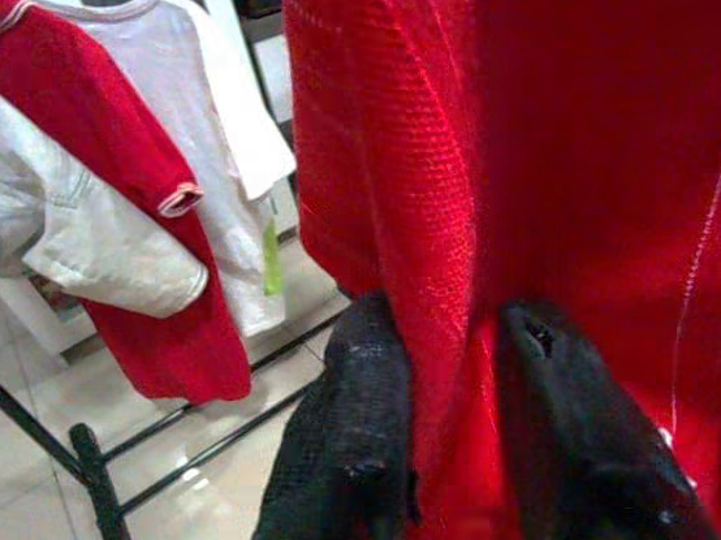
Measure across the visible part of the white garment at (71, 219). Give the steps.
Actual size ≈ 13.7 cm
Endpoints: (32, 268), (104, 180)
Size in the image = √((104 − 32)² + (268 − 180)²) = 114 px
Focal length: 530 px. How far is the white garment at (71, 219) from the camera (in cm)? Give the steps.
Depth = focal length × actual size / size in the image = 530 × 13.7 / 114 = 63.7 cm
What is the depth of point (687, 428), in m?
0.103
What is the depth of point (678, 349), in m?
0.096
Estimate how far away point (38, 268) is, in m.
0.617
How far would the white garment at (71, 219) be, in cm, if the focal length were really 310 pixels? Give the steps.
Depth = focal length × actual size / size in the image = 310 × 13.7 / 114 = 37.3 cm
